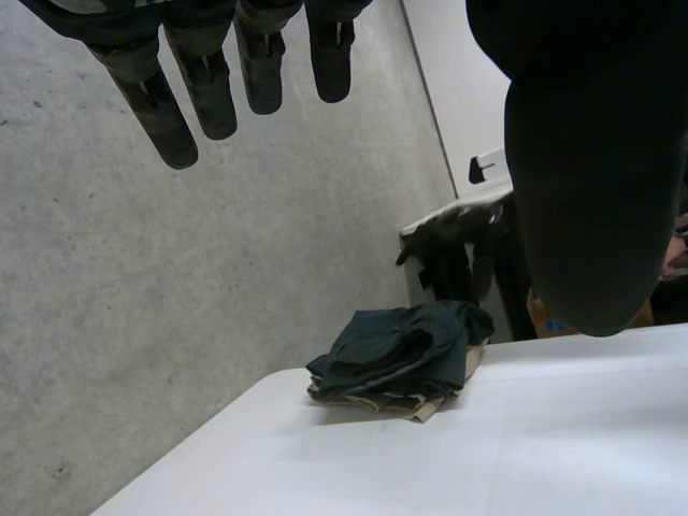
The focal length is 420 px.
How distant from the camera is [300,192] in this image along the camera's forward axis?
121.8 centimetres

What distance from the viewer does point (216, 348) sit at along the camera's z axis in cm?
84.2

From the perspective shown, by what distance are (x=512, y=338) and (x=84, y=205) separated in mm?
1533

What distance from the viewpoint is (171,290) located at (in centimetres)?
78.0

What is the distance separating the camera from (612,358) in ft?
1.771

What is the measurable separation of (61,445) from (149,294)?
0.856 feet

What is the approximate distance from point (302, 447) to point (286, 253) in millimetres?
601

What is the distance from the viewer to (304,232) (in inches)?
46.95

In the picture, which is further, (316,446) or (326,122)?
(326,122)

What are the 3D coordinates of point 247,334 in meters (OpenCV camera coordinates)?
(-0.213, 0.160, 0.922)

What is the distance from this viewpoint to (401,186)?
193.3 centimetres

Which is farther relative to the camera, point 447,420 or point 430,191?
point 430,191

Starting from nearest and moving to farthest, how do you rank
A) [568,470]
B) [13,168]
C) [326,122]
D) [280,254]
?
[568,470] < [13,168] < [280,254] < [326,122]

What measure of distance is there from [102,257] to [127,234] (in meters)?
0.062

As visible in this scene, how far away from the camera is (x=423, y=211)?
6.942 ft

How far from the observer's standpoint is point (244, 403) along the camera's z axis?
32.02 inches

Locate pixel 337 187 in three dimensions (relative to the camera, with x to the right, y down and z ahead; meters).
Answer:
(-0.027, -0.247, 1.410)

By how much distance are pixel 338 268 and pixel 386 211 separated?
1.684 feet

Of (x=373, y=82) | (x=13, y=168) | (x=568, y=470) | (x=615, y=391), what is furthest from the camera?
(x=373, y=82)

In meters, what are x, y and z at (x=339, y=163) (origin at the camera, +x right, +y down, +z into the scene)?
(-0.021, -0.338, 1.460)

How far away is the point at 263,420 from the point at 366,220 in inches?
37.80

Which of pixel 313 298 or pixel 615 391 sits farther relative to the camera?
pixel 313 298

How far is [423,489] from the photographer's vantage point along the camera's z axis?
419 millimetres
